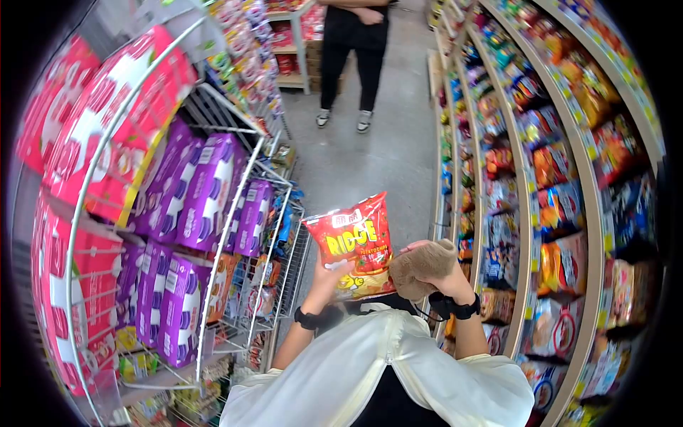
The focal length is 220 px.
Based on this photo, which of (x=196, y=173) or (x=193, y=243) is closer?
(x=193, y=243)

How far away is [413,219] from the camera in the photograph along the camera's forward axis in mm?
1480

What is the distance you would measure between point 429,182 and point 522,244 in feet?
3.668

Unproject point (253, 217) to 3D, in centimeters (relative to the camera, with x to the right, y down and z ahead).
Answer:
(-28.2, 2.1, 67.6)

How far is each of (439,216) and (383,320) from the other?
1.137m

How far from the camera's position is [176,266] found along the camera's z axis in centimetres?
34.3

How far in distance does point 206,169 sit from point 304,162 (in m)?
1.322

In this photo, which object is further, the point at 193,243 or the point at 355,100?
the point at 355,100

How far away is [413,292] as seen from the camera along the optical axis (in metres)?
0.334

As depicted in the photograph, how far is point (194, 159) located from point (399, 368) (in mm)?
557

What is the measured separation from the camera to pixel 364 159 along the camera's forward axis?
1.660m

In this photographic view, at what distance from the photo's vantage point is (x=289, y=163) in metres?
1.471

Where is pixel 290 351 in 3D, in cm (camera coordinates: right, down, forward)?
(-9.9, 28.5, 36.8)

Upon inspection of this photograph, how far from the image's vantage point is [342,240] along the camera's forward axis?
0.370m

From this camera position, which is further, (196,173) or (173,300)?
(196,173)

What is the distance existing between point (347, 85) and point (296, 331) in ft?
6.291

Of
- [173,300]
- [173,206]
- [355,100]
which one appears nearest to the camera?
[173,300]

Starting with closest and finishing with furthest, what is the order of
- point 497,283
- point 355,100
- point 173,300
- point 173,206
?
1. point 173,300
2. point 173,206
3. point 497,283
4. point 355,100

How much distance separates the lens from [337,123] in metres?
1.709

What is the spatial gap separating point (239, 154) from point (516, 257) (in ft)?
3.087

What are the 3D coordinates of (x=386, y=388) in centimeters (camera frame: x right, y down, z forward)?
(5.5, 20.8, 18.9)

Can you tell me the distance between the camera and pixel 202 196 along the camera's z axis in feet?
1.258

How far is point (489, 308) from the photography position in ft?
2.022
